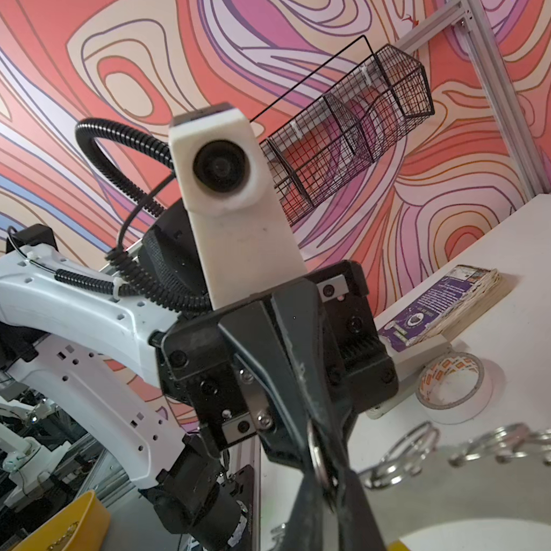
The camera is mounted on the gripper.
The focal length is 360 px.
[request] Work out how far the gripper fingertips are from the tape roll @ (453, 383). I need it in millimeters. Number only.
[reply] 419
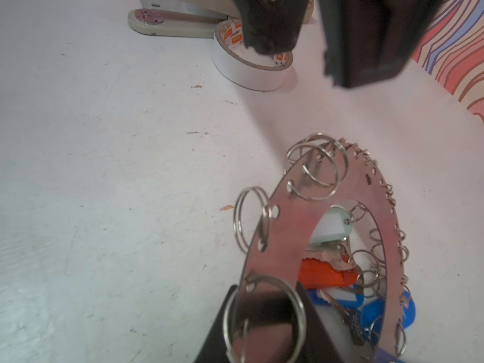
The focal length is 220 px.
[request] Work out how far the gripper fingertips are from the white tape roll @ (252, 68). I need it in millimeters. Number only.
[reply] 195
